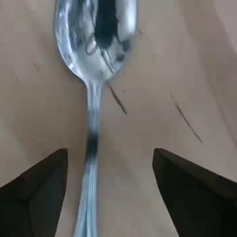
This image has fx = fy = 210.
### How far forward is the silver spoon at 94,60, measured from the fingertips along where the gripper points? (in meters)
0.01 meters.

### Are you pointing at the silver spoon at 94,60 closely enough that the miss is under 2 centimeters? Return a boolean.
False

